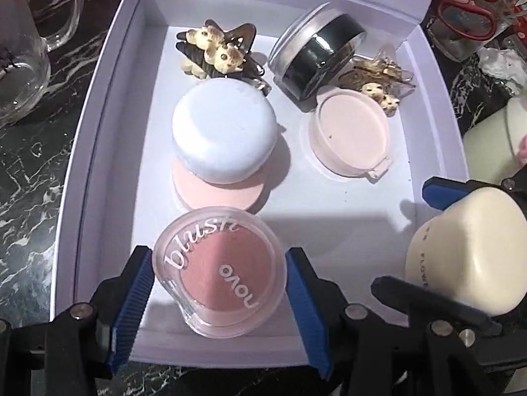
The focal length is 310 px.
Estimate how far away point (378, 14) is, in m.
0.169
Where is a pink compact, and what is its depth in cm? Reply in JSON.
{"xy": [219, 261], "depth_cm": 11.5}
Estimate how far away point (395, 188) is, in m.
0.183
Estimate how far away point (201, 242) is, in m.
0.118
